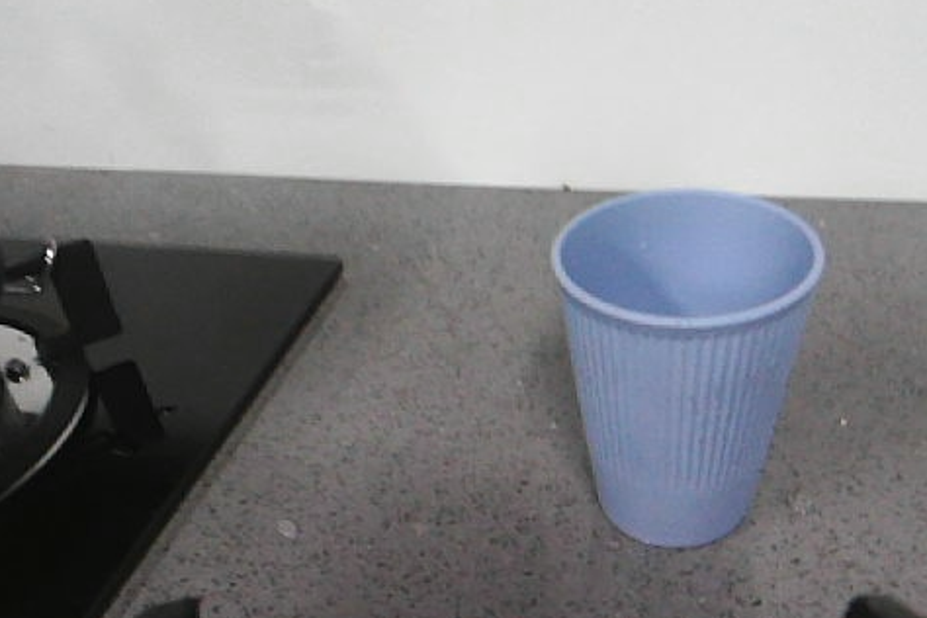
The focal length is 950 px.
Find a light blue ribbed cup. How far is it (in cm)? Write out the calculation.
Location: (687, 282)
Edge pixels: (610, 519), (708, 189)
Apparent size = √((708 - 610)² + (519 - 189)²) = 344 px
True size ≈ 11.9 cm
Distance = focal length × true size / apparent size = 950 × 11.9 / 344 = 32.9 cm
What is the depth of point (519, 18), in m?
0.503
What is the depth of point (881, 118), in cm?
49.7
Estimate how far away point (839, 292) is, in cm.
45.9
